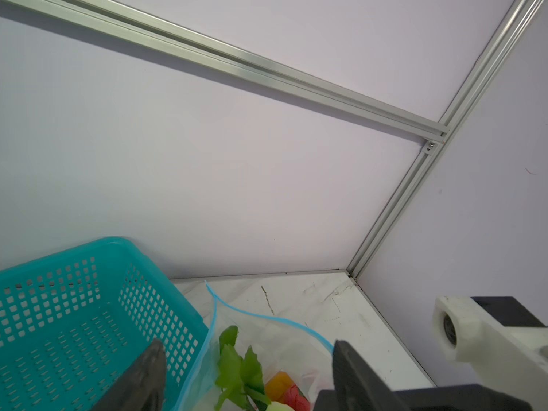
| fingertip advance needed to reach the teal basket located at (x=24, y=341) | 170 mm |
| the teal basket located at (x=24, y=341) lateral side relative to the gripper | left |
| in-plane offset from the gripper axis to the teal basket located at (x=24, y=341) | left: 308 mm and down: 205 mm |
